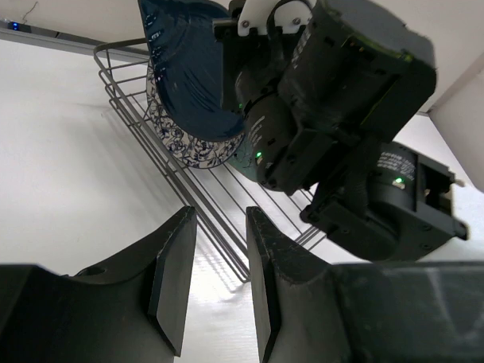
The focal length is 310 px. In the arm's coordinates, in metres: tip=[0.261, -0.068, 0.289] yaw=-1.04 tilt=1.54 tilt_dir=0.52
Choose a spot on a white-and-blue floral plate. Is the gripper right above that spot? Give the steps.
White-and-blue floral plate: pixel (189, 144)
Where the gripper would land: (153, 329)
Gap right in the picture ≈ 0.012 m
Gap up in the picture ≈ 0.247 m
Picture right, in the arm's axes = (cos(yaw), sin(yaw)) = (cos(-1.04), sin(-1.04)) = (0.506, -0.862)
Picture up, in the arm's axes = (-sin(yaw), cos(yaw)) = (0.862, 0.506)
Move = gap right × picture right + gap up × picture up = 0.012 × (0.506, -0.862) + 0.247 × (0.862, 0.506) = (0.219, 0.115) m
Target = tip + move = (0.261, -0.068) + (0.219, 0.115) = (0.480, 0.047) m
Length of the move = √(0.219² + 0.115²) = 0.247 m
Lined up (within 0.02 m)? 0.247 ≥ 0.02, so no
